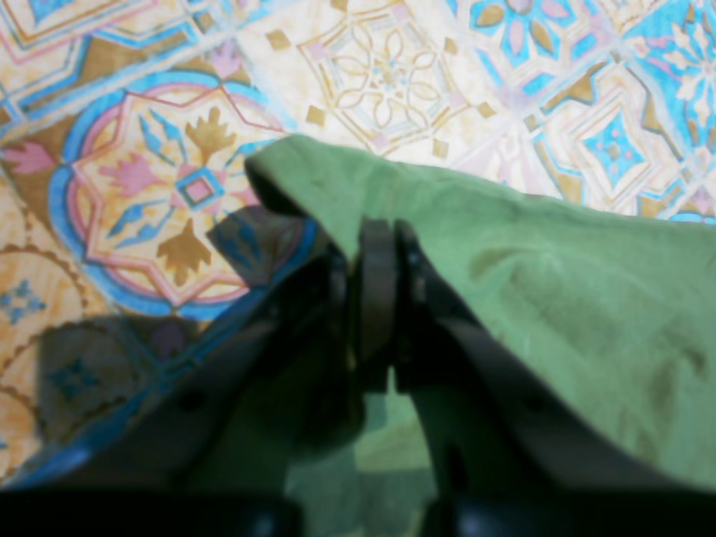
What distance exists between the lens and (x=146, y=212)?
0.462 ft

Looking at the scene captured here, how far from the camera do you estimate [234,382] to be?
6.9 cm

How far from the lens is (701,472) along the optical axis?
0.171 meters

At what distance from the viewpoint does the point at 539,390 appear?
0.065 m

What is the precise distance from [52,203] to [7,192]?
0.042ft

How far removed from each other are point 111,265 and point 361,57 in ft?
0.411

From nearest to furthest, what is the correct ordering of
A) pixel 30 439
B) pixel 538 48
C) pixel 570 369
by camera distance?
pixel 30 439 < pixel 570 369 < pixel 538 48

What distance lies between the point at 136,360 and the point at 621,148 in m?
0.234

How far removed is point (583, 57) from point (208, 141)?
0.187 m

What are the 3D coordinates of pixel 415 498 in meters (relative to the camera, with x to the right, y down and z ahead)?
(0.020, 0.080, 0.139)

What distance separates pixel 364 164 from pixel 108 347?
105 mm

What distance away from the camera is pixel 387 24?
17.6 centimetres

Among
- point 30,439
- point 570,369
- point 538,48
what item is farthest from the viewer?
point 538,48

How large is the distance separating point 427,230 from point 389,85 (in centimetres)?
6.8

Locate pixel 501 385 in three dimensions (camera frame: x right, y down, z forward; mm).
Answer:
(24, 19, 65)

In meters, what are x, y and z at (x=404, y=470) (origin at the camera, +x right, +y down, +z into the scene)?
(0.016, 0.070, 0.139)

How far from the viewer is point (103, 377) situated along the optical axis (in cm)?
13.0

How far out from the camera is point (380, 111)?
0.554ft

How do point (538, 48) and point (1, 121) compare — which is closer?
point (1, 121)

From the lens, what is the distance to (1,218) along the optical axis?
130mm

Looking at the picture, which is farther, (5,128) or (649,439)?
(649,439)

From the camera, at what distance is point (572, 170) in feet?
0.621

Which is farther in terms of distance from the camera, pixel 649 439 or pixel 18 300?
pixel 649 439
